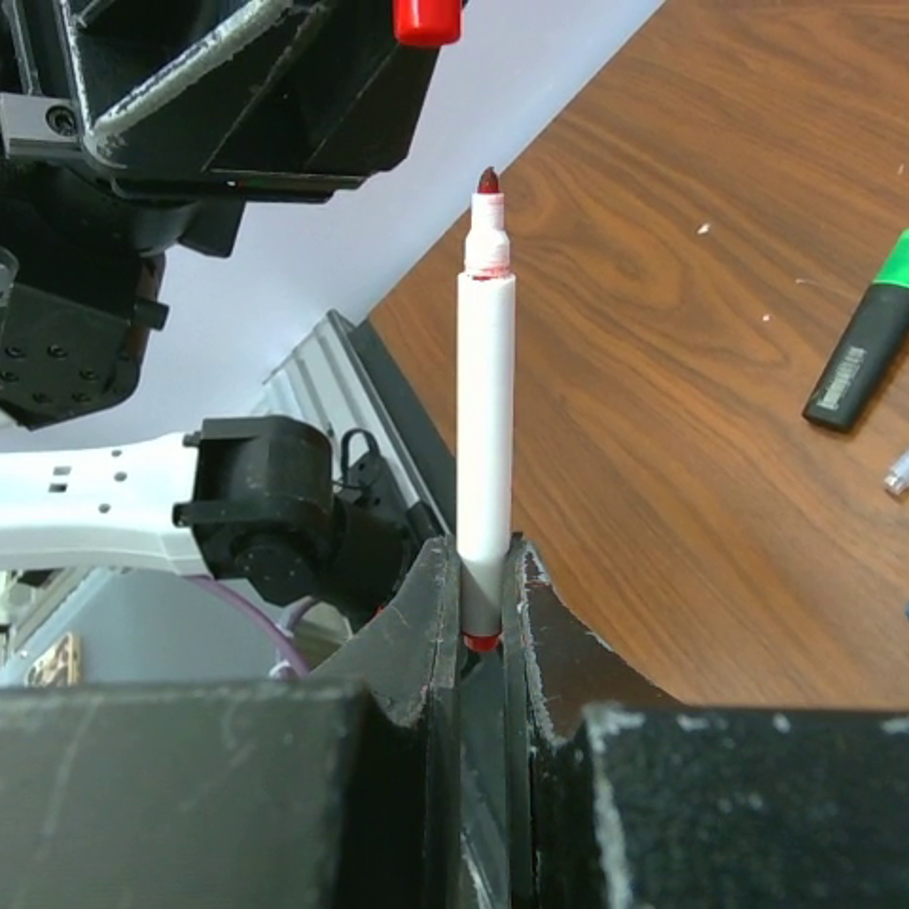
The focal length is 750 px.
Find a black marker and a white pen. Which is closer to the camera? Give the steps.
Black marker: pixel (889, 311), depth ≈ 34.4 cm
White pen: pixel (485, 283), depth ≈ 11.2 cm
Depths: 11.2 < 34.4
Closer to the camera: white pen
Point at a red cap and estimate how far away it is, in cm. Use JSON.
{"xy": [430, 29], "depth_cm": 9.6}
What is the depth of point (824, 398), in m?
0.349
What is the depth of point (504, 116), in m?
0.634
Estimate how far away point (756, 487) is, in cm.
36.5
